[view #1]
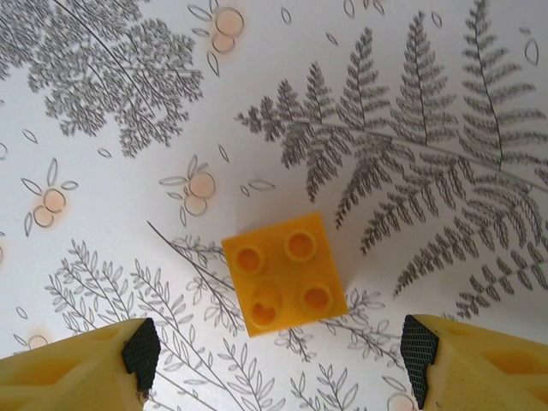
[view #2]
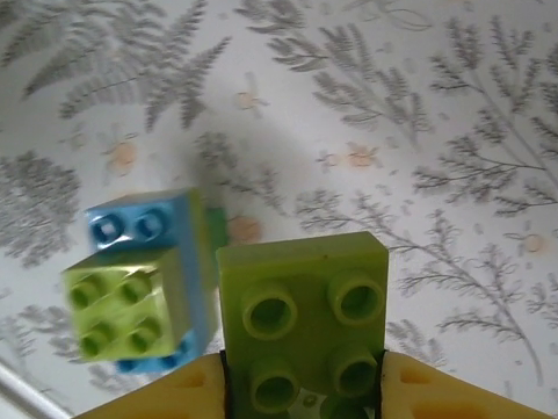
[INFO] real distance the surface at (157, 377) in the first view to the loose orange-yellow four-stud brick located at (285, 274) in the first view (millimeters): 72
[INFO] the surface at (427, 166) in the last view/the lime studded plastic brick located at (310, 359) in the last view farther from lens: surface at (427, 166) in the last view
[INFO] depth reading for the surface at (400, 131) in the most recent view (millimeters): 218
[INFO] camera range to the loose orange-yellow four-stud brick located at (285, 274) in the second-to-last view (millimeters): 100
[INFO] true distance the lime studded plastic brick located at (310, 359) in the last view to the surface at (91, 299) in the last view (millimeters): 86
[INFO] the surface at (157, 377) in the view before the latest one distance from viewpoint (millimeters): 127
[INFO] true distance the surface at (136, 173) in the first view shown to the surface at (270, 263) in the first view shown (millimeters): 64
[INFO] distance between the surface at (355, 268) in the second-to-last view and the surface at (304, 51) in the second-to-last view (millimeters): 78
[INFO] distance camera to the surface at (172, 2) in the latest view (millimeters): 219
